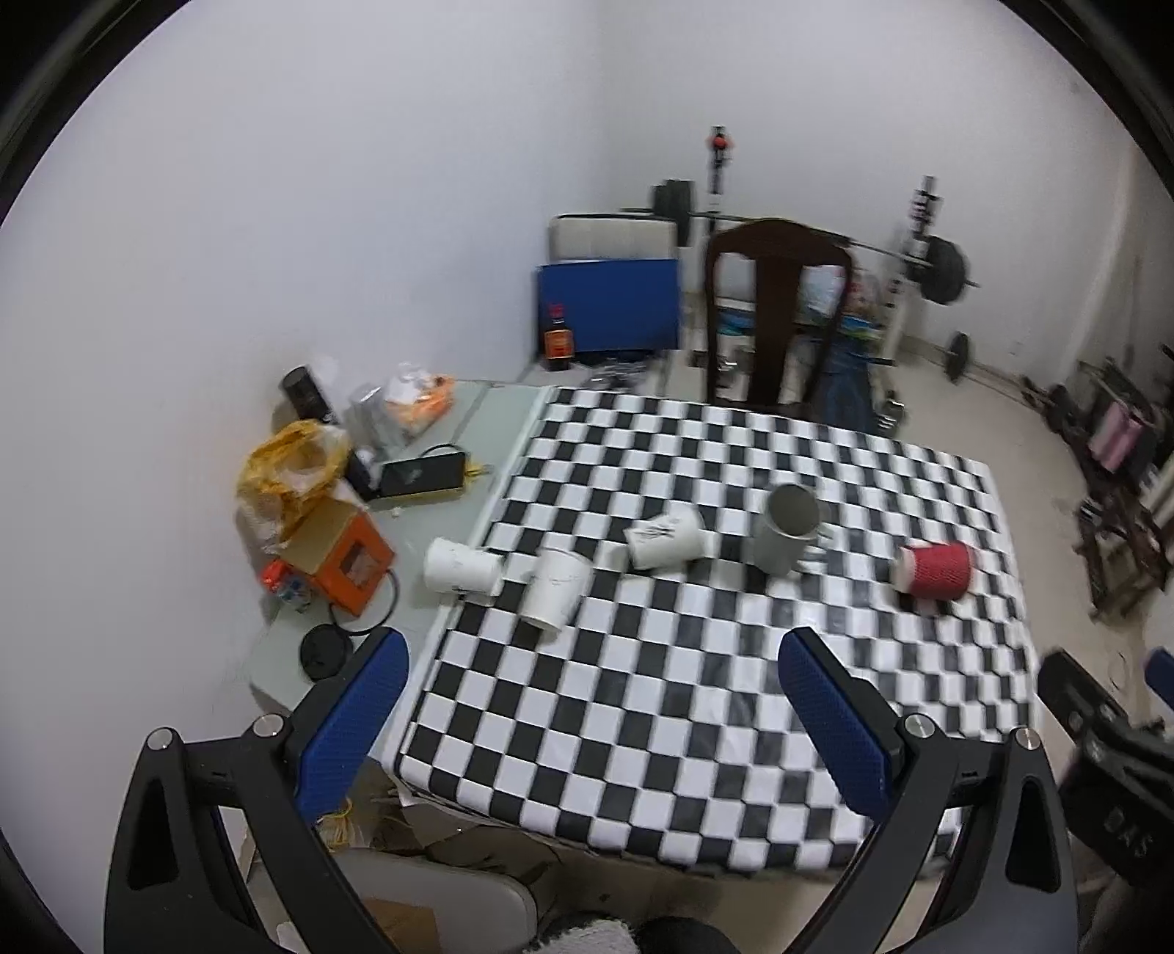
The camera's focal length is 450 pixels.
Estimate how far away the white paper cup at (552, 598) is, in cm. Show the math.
True size ≈ 9.7 cm
Edges: (542, 630), (569, 552)
Size in pixels = √((569 − 542)² + (630 − 552)²) = 83 px
Distance = focal length × true size ÷ size in pixels = 450 × 9.7 ÷ 83 = 52.6 cm
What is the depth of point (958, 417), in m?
1.71
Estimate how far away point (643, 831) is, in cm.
37.6
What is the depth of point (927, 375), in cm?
193.3
